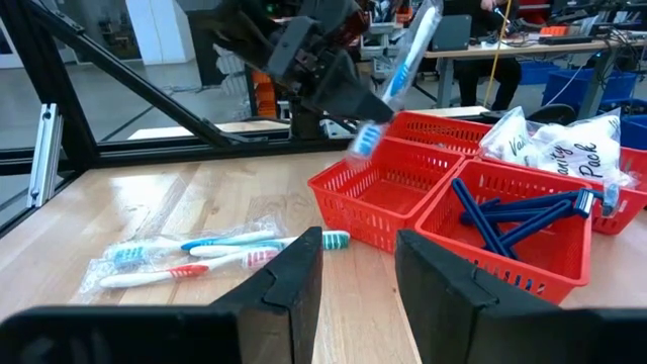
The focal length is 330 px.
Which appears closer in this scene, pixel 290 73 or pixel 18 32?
pixel 290 73

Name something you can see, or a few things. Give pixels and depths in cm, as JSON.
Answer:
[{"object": "table", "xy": [233, 208], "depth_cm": 39.8}]

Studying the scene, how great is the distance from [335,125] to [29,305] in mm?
434

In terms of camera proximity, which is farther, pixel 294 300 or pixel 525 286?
pixel 525 286

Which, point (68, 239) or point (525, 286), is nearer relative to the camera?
point (525, 286)

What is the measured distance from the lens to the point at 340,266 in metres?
0.304

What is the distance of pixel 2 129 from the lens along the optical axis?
2897 millimetres

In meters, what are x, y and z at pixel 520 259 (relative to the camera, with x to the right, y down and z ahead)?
(0.178, 0.070, 0.295)

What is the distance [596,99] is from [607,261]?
285.9 cm

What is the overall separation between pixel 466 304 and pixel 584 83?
3342mm

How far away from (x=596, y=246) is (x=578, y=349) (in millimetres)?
357

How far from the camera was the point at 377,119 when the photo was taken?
0.323 m

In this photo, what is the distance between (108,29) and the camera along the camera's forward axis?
14.886 ft

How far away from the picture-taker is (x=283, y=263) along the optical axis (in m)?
0.076

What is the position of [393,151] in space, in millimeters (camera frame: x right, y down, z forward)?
(88, -41, 421)

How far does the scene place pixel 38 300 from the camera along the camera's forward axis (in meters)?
0.282

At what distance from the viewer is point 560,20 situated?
224.8 cm

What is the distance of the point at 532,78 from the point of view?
342.0 centimetres
